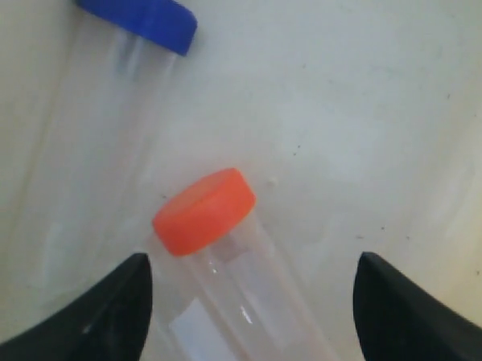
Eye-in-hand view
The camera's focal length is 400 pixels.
[request] In the gripper's camera frame: up or down to point at the blue cap located at (163,22)? Use a full sentence.
[reply] Going by the hand-eye camera, the hand must shift toward the blue cap located at (163,22) up.
[request] left or right for the blue cap located at (163,22)
Use a full sentence.
[reply] Compared with the jaws, the blue cap located at (163,22) is off to the left.
[request] Compute the x-y correction (end-effector frame, no approach) needed to point the gripper at the orange-red cap located at (204,212). Give it in cm. Round it. Use a full sentence.
[reply] Before approaching the orange-red cap located at (204,212), the arm must first move 1 centimeter to the left and 2 centimeters up.
[request] Tell me if the tool tip is pointed at the orange-capped tube located at (240,257) with no more than 2 centimeters of miss.
[reply] yes
[request] How far ahead of the fingertips, along the gripper's axis, is the orange-capped tube located at (240,257)? Give it in cm. Round it. Use a full sentence.
[reply] Measured along the approach axis, the fingertips are short of the orange-capped tube located at (240,257) by 2 centimeters.
